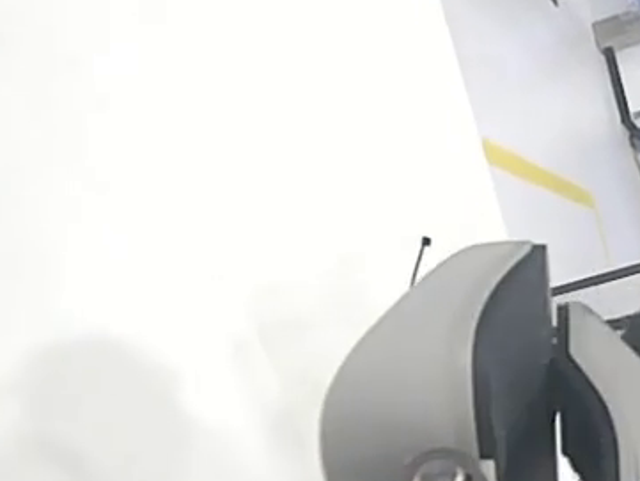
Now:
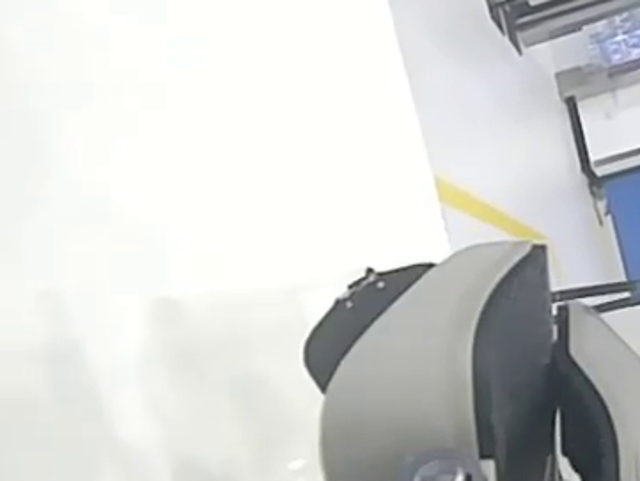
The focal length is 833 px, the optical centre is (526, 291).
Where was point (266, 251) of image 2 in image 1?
[322, 220]
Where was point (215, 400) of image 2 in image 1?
[279, 376]
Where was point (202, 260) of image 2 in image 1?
[260, 233]
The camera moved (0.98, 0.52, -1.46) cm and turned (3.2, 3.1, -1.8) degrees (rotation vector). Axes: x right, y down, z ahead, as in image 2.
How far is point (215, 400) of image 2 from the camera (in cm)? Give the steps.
Match in image 1: (279, 376)
Lens distortion: small
With the camera's turn undone = (279, 376) rotated by (-3.2, -3.1, 1.8) degrees = (224, 417)
Disparity in y = 417 − 400 = 17 px
Pixels from centre = 417 − 291 = 126 px
Depth = (focal length × move down − pixels from centre × move ahead) ÷ disparity = (833 × 0.52 − 126 × (-1.46)) ÷ 17 = (433.16 − (-183.96)) ÷ 17 = 617.12 ÷ 17 = 36.3 cm
